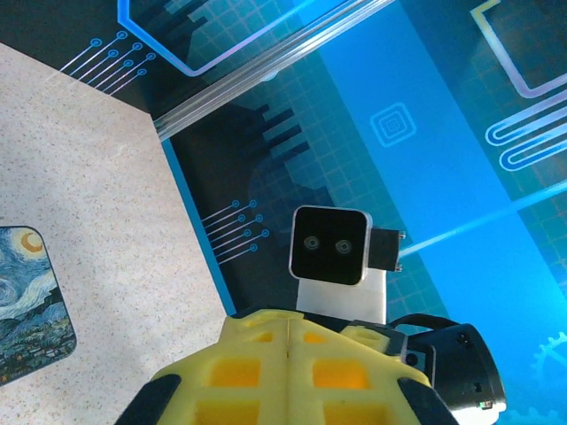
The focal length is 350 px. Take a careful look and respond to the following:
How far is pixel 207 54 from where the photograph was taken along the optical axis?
27.82 inches

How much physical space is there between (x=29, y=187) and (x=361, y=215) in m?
0.44

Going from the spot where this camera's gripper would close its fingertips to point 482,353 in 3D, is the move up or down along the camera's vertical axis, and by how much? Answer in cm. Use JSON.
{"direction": "down", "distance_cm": 5.5}

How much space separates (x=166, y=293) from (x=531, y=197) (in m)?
0.68

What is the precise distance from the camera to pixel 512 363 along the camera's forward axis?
0.62 metres

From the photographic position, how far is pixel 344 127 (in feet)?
2.44

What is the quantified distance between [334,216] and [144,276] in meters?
0.45

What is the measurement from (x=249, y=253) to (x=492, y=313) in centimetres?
50.1

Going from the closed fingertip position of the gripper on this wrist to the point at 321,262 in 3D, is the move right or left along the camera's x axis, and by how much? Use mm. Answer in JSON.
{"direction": "right", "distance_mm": 20}

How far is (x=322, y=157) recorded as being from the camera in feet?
2.47

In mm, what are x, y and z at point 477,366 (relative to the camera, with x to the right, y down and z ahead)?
(121, 96, 212)

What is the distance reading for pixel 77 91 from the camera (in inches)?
23.88

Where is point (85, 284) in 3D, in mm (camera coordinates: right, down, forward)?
(-258, 95, 445)

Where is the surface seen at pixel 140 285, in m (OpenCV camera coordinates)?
(-0.223, 0.115, 0.535)

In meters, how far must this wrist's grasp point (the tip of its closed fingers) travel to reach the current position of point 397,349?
0.06

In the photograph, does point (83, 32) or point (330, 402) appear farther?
point (83, 32)

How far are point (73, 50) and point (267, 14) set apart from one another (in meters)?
0.36

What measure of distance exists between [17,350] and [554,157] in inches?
32.01

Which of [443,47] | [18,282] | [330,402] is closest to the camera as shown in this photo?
[330,402]

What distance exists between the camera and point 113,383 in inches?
16.50

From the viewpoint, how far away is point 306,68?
0.77m

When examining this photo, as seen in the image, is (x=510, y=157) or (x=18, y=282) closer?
(x=18, y=282)

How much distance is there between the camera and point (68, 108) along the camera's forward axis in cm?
56.5

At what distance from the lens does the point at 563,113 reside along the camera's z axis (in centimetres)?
61.9

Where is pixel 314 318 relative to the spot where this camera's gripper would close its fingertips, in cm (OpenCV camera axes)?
(1.6, 2.5, 9.9)

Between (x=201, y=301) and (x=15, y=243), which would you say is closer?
(x=15, y=243)

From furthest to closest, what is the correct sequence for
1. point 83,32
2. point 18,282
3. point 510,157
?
point 510,157 > point 83,32 > point 18,282
